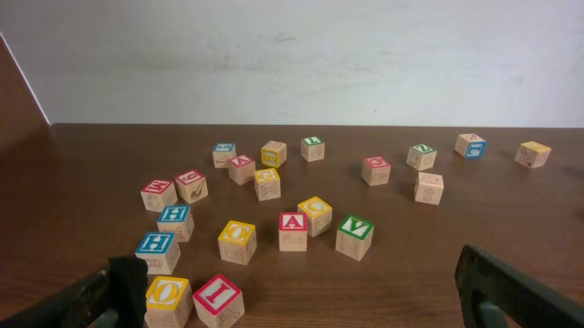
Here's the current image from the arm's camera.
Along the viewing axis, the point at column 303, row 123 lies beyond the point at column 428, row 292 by 34.6 cm.
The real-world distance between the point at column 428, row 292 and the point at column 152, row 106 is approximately 59.4 cm.
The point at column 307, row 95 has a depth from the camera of 59.2 cm.
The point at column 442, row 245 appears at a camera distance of 32.8 cm.
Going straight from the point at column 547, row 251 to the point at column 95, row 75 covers 77.6 cm.
